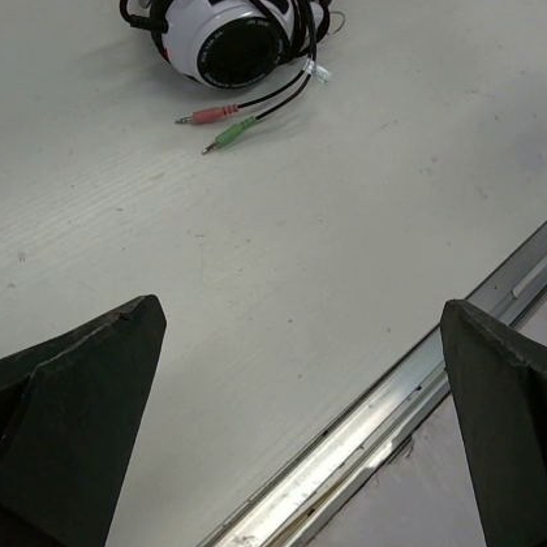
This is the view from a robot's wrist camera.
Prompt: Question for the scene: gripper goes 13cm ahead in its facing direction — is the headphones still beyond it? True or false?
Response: true

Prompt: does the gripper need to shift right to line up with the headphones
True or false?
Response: false

